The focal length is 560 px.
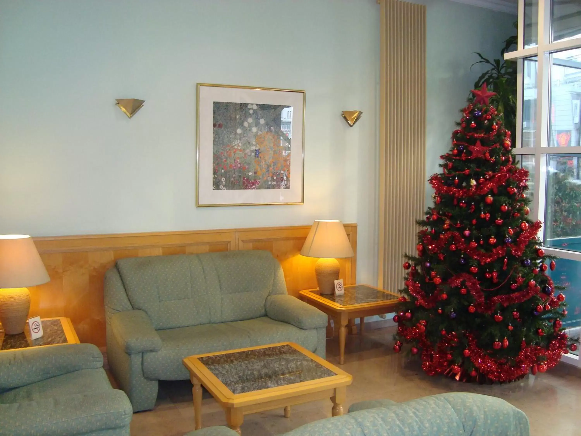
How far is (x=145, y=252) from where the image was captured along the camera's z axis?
4188 mm

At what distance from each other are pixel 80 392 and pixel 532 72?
3839mm

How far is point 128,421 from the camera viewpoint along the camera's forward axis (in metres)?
2.47

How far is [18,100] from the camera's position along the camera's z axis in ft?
12.2

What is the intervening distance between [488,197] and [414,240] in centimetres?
165

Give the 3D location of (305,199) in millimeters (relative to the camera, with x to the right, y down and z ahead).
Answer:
(134, -159, 4824)

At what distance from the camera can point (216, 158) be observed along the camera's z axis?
14.4 feet

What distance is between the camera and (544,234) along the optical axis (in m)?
4.30

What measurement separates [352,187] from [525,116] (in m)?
1.53

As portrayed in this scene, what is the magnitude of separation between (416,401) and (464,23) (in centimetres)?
471

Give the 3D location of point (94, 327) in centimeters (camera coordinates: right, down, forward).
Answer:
(-142, 79, 404)

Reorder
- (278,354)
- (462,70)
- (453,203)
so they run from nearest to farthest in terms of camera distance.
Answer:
(278,354) → (453,203) → (462,70)

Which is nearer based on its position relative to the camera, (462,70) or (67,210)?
(67,210)

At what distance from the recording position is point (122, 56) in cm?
402

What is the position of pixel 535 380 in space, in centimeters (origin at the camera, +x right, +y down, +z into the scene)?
(176, 116, 399)

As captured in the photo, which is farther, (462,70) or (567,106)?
(462,70)

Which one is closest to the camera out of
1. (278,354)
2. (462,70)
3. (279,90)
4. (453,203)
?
(278,354)

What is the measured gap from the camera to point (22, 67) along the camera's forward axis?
373 centimetres

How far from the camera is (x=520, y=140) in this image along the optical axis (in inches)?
171

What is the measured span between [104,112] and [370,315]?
251 cm

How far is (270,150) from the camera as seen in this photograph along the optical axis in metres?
4.60

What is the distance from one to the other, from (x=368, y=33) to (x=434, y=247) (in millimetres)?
2176

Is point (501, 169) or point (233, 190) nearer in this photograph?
point (501, 169)
